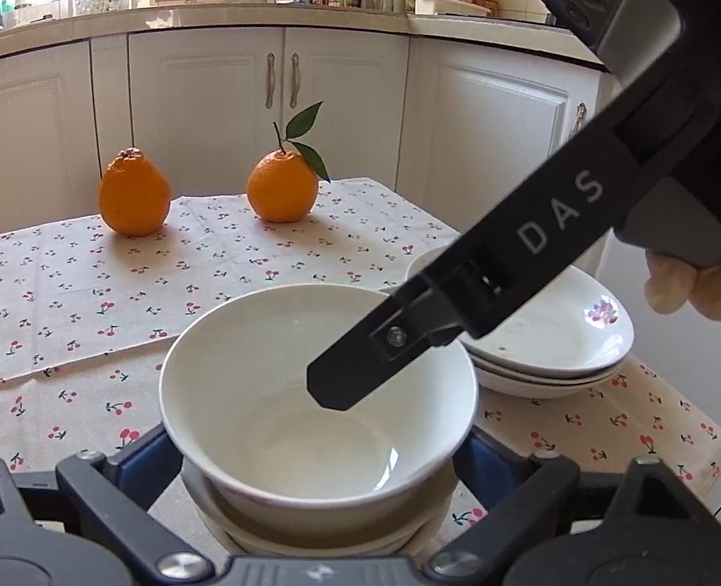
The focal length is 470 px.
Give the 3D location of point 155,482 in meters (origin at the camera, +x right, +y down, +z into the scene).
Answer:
(-0.056, 0.052, 0.112)

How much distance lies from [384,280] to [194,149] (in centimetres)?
83.5

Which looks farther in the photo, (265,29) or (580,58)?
(265,29)

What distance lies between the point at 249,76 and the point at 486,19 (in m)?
0.577

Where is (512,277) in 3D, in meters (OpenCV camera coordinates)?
(0.029, -0.003, 0.087)

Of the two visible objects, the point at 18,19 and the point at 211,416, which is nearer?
the point at 211,416

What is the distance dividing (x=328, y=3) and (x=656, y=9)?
154.0cm

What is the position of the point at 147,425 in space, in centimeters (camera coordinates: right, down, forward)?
(-12.7, 7.8, 25.0)

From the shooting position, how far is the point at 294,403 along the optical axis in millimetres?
188

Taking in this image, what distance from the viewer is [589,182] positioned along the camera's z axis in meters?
0.080

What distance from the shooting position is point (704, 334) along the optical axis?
668 millimetres

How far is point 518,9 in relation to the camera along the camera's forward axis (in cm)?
133.9

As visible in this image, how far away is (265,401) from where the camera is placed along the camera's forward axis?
182mm

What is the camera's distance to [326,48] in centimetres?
108.9

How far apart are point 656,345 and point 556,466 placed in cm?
85.8

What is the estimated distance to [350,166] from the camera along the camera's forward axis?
1306 millimetres

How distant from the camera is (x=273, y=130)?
1139 millimetres

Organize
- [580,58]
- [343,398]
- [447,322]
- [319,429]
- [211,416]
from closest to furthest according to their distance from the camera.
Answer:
[447,322], [343,398], [211,416], [319,429], [580,58]

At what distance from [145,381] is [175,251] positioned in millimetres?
194

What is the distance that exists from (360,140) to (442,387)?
121.0 cm

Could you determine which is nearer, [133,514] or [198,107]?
[133,514]

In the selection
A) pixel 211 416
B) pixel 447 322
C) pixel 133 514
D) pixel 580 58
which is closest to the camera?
pixel 133 514

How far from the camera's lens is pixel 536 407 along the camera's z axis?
298 mm
